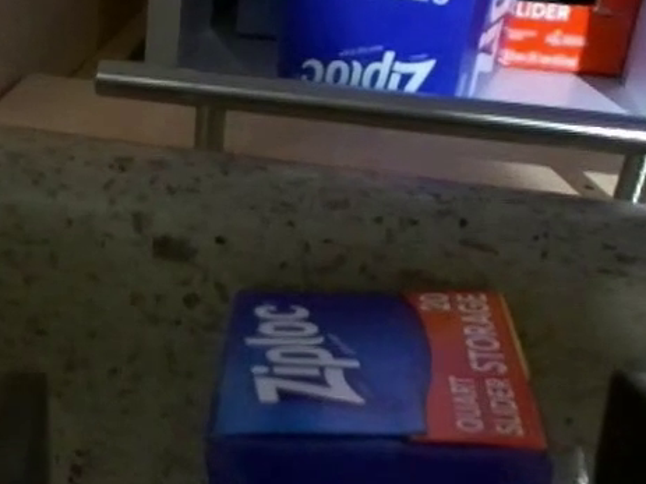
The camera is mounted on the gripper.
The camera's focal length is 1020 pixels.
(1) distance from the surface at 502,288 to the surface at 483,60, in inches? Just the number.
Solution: 9.9
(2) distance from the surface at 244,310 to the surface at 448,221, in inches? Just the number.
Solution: 2.1
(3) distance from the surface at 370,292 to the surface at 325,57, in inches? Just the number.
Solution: 8.9
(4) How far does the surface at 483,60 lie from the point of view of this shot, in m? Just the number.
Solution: 0.480
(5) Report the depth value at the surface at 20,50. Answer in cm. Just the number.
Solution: 39.2
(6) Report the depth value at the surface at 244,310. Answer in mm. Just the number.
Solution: 229
